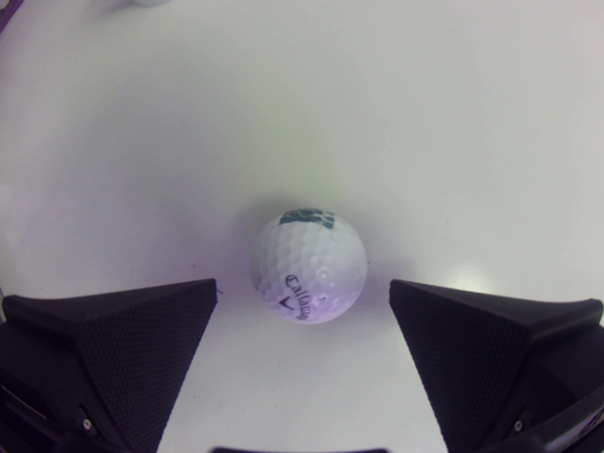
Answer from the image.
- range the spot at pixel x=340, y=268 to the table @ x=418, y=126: 3.3 inches
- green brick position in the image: not in the image
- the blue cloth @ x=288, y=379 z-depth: not visible
